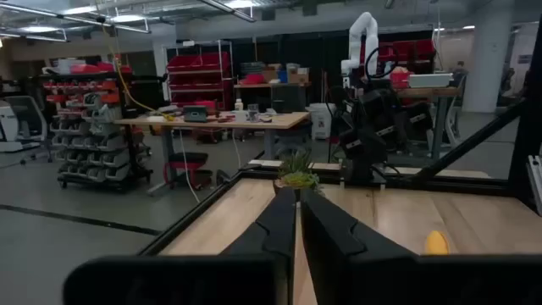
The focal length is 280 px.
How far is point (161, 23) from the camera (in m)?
5.040
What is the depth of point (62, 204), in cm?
277.6
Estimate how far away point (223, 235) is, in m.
0.565
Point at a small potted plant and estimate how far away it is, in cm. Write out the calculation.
Position in the image: (298, 178)
Endpoints: (274, 184), (310, 171)
Size in the image = √((310 - 274)² + (184 - 171)²) = 38 px
True size ≈ 9.8 cm
Depth = focal length · true size / size in the image = 280 · 9.8 / 38 = 72.2 cm
